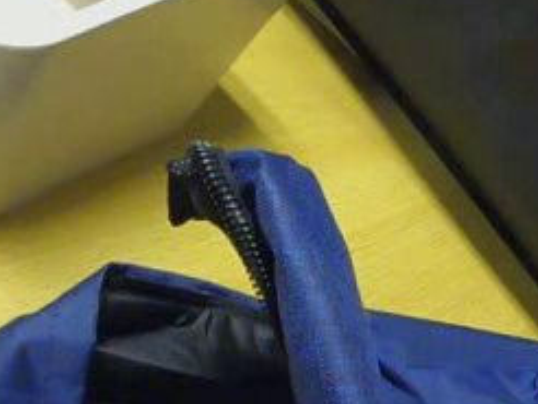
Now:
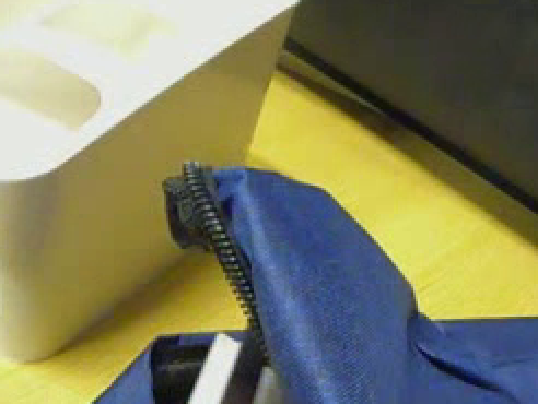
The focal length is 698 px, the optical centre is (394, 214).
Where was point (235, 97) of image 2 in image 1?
[244, 13]
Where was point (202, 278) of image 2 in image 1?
[142, 192]
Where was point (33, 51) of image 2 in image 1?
out of view
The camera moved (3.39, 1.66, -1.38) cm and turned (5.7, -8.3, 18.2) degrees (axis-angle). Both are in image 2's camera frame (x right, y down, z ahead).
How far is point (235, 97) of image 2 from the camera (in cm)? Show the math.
Same point in image 1: (244, 13)
Lens distortion: too large to triangulate
Estimated depth ≈ 39.4 cm
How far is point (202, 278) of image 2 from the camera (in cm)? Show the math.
Same point in image 1: (142, 192)
Lens distortion: too large to triangulate
Estimated depth ≈ 43.2 cm
